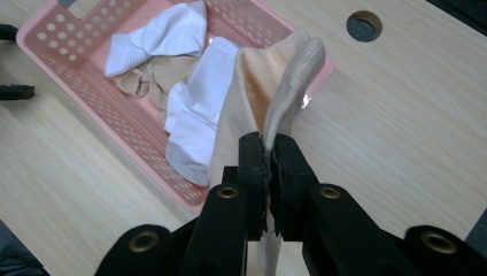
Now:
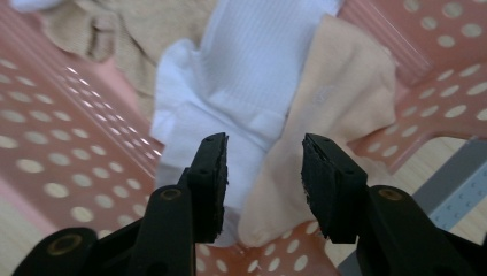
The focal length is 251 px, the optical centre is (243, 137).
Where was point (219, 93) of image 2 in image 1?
[197, 105]
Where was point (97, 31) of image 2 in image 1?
[141, 82]
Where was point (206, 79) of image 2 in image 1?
[189, 98]
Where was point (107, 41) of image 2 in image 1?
[145, 87]
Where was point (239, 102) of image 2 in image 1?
[206, 109]
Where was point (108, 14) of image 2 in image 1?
[147, 74]
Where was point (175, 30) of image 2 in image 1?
[176, 79]
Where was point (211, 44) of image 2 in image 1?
[192, 82]
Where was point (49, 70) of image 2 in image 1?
[116, 102]
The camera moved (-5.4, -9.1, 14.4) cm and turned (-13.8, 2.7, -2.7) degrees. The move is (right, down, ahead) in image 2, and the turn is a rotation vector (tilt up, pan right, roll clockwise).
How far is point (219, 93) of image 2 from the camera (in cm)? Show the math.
In image 1: (197, 105)
Lens distortion: small
Without the rotation = (197, 105) rotated by (13.8, -2.7, 2.7) degrees = (184, 37)
Disparity in y = 37 − 93 = -56 px
Pixels from centre = 37 − 137 = -100 px
Depth = (focal length × move down − pixels from centre × move ahead) / disparity = (251 × (-9.1) − (-100) × 14.4) / (-56) = (-2284.1 − (-1440)) / (-56) = -844.1 / (-56) = 15.1 cm
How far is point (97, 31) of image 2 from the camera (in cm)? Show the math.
In image 1: (141, 82)
Lens distortion: small
Without the rotation = (141, 82) rotated by (13.8, -2.7, 2.7) degrees = (121, 6)
Disparity in y = 6 − 31 = -25 px
Pixels from centre = 6 − 137 = -131 px
Depth = (focal length × move down − pixels from centre × move ahead) / disparity = (251 × (-9.1) − (-131) × 14.4) / (-25) = (-2284.1 − (-1886.4)) / (-25) = -397.7 / (-25) = 15.9 cm
